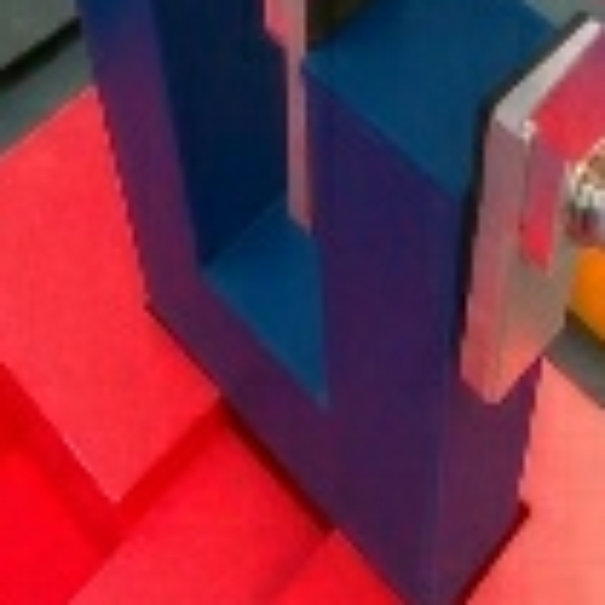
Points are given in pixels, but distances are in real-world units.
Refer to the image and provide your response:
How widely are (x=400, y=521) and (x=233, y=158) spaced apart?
0.071 m

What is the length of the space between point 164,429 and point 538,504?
0.301 ft

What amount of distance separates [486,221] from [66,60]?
0.961 ft

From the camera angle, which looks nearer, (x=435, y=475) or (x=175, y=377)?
(x=435, y=475)

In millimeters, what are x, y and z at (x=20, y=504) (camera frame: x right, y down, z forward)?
(-82, 45, 266)

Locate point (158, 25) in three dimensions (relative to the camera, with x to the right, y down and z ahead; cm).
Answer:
(-2.6, -3.8, 17.5)

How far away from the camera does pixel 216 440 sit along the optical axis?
0.762 ft

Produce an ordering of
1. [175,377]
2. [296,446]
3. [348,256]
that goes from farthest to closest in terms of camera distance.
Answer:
[175,377]
[296,446]
[348,256]

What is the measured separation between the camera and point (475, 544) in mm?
193

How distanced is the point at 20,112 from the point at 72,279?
13.8 centimetres

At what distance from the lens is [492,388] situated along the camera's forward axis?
0.453 feet

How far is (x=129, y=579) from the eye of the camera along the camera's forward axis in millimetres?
213

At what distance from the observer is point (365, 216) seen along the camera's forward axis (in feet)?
0.472

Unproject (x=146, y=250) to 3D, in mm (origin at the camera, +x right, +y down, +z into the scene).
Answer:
(-39, -9, 232)

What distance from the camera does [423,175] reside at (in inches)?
4.98

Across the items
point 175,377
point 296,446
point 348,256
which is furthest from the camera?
point 175,377

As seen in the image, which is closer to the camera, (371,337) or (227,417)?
(371,337)

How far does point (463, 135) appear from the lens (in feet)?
0.422

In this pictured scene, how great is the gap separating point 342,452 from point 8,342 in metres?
0.097

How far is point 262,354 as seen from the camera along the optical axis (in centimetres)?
20.1

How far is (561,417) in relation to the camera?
0.222 meters

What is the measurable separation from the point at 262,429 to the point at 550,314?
0.303 ft
